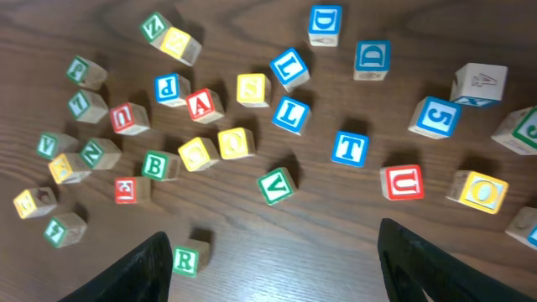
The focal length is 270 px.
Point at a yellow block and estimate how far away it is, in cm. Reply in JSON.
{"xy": [178, 38], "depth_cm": 31.5}
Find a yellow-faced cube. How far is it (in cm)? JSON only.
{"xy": [478, 190], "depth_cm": 23.4}
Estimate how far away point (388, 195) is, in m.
0.252
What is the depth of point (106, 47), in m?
0.378
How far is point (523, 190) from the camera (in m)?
0.251
